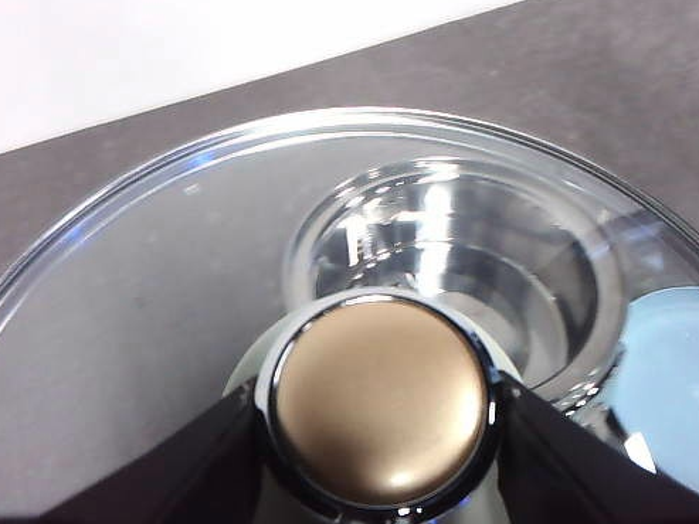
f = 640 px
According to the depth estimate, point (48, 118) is 0.781 m from the camera.
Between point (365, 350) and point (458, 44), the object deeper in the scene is point (458, 44).
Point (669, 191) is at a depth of 0.660 m.
